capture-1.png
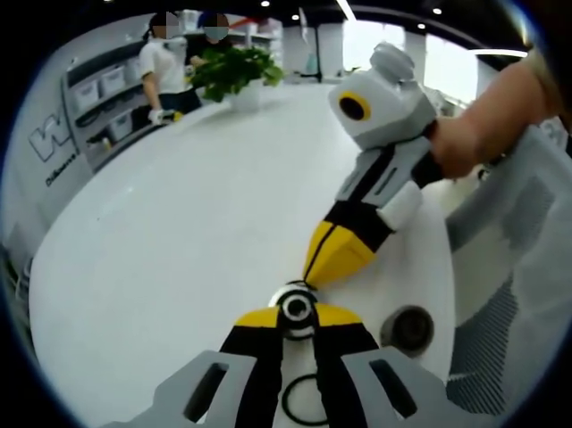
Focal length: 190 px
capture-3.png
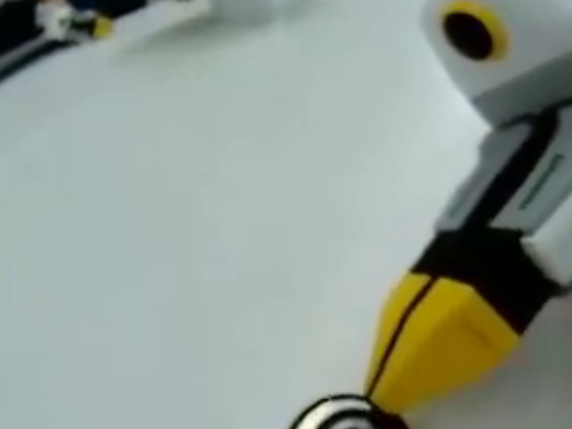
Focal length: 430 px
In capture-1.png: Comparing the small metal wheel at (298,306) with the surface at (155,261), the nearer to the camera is the small metal wheel at (298,306).
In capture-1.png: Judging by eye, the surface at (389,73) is 9.5 cm from the camera.
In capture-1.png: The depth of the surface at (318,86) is 118.4 cm.
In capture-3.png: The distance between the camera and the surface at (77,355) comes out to 20.1 cm.
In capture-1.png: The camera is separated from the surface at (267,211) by 22.1 cm.
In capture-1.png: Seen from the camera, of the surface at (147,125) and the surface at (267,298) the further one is the surface at (147,125).
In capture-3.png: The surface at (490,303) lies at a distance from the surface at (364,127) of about 24.6 cm.
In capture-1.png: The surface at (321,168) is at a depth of 28.3 cm.
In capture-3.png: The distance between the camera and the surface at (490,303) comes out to 11.0 cm.
